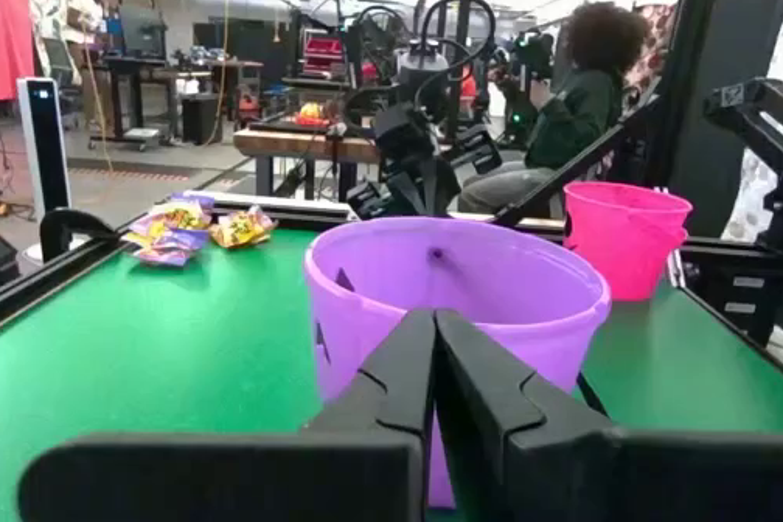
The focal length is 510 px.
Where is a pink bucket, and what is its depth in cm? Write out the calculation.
Position in the image: (628, 218)
Edge pixels: (571, 236), (673, 248)
Size in pixels = √((673 − 571)² + (248 − 236)²) = 103 px
True size ≈ 11.2 cm
Distance from the camera = focal length × true size / size in pixels = 510 × 11.2 / 103 = 55.5 cm
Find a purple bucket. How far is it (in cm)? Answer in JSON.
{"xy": [417, 263], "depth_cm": 38.4}
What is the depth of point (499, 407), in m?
0.065
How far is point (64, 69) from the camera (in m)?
3.756
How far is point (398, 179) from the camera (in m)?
0.565
